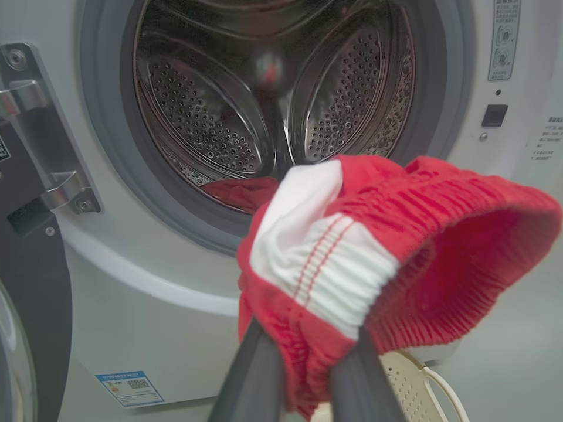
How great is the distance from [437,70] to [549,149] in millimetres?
144

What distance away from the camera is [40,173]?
20.8 cm

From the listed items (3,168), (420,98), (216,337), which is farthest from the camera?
(216,337)

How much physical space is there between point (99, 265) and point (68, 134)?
4.78 inches

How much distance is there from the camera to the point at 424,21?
214mm

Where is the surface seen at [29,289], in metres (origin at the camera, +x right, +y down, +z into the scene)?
(-0.164, 0.052, 0.193)

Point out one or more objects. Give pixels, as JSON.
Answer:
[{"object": "waistband", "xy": [325, 270]}]

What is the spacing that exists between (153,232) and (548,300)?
809 mm

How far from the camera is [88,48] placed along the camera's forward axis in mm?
195

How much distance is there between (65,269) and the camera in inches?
8.97

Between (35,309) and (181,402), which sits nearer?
(35,309)

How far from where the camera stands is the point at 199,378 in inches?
16.07

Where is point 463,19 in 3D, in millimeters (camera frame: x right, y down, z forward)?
(136, -144, 201)

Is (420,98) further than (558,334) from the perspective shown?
No

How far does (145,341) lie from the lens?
34.7 centimetres

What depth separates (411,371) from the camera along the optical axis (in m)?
0.366

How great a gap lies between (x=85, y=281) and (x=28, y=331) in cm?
10.0

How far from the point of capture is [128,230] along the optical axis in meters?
0.282
